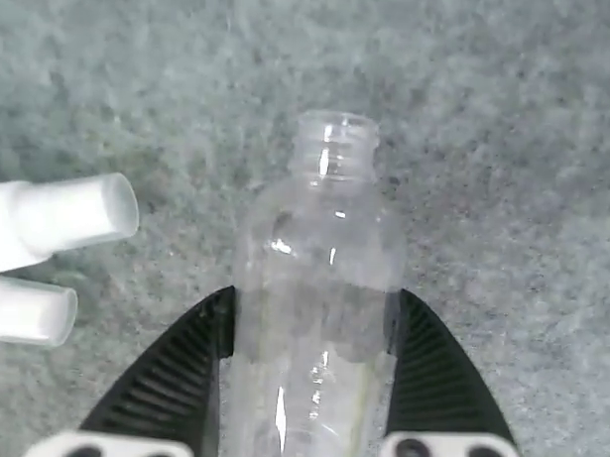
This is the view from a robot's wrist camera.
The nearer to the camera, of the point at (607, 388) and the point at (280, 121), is the point at (280, 121).
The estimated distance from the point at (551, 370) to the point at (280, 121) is 0.119 metres.
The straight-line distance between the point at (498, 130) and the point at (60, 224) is 0.114 metres.
